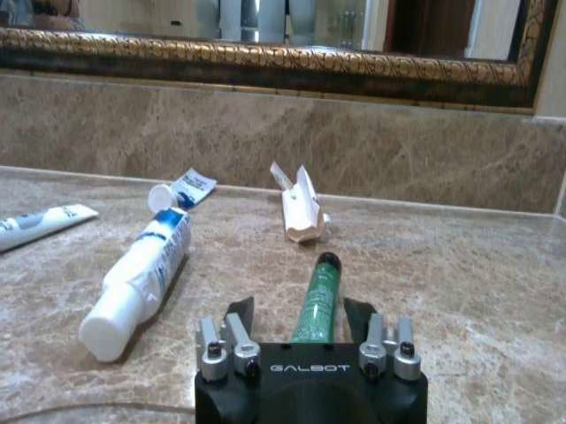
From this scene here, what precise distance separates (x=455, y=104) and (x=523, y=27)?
0.116 m

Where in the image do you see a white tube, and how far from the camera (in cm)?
(141,275), 20.8 cm

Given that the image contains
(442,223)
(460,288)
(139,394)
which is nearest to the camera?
(139,394)

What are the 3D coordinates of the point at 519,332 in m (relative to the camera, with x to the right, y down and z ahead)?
(0.190, 0.069, 0.232)

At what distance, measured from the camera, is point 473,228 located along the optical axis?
0.423m

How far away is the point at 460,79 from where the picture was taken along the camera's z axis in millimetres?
447

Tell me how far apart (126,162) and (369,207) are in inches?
16.86

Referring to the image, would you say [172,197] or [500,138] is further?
[500,138]

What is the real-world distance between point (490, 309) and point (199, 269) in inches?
10.67

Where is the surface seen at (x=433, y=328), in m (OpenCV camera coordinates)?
(0.119, 0.066, 0.231)

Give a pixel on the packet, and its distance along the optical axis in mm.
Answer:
[301,208], 370 mm

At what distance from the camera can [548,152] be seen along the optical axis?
473mm

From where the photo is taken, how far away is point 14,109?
50.1cm

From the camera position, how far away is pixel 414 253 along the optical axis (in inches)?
13.41

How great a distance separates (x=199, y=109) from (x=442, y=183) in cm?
42.6

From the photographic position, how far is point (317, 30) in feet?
1.534

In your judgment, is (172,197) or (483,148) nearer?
(172,197)

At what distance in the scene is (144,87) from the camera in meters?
0.482

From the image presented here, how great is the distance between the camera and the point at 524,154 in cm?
47.5
